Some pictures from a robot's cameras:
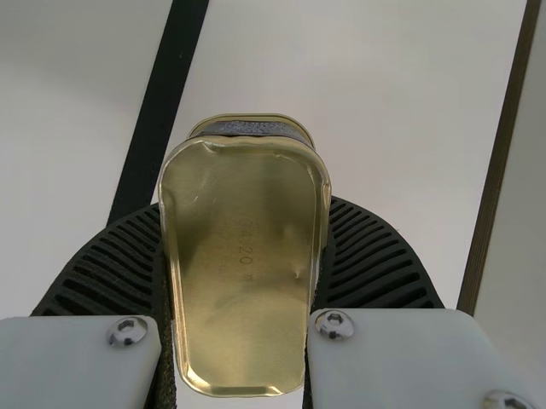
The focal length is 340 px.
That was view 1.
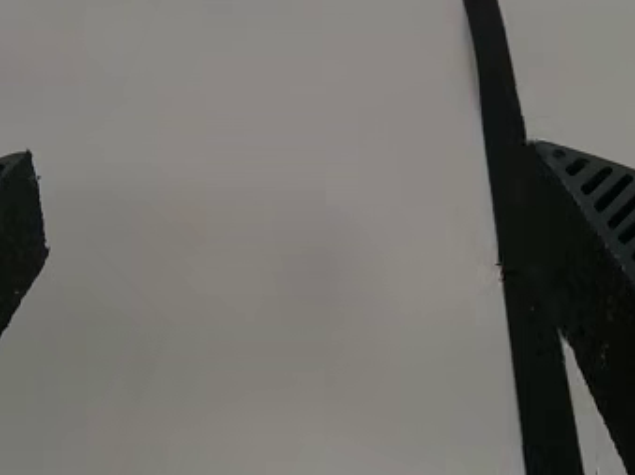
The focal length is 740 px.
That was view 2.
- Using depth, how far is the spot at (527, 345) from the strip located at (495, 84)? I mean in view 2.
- Approx. 0.173 metres
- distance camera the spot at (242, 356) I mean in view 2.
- Approx. 0.335 metres
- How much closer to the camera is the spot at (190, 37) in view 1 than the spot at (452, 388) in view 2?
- 0.084 metres
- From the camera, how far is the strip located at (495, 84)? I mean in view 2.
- Approx. 0.441 metres
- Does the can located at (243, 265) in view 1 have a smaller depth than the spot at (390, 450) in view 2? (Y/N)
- Y
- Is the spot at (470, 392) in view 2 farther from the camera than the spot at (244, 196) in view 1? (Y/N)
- Y
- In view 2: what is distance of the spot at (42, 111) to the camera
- Approx. 0.411 metres
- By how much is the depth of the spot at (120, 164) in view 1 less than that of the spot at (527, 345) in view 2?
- 0.107 metres
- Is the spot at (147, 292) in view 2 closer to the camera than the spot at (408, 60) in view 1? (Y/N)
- N
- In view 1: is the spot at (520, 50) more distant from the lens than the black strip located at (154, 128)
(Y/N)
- Y
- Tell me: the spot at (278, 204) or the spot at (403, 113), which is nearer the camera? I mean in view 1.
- The spot at (278, 204)
